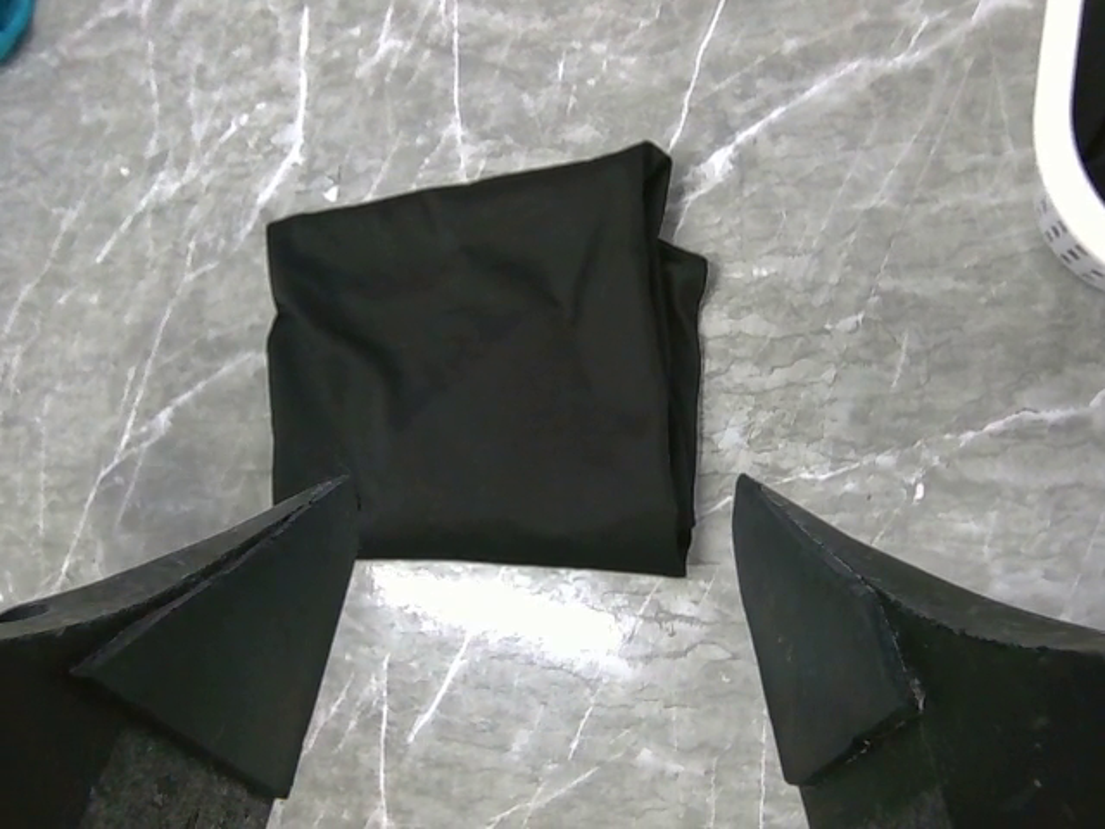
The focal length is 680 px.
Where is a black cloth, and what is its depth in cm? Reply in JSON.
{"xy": [486, 354], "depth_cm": 34.1}
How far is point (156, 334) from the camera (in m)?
0.45
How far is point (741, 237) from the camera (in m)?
0.34
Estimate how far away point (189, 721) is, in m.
0.08
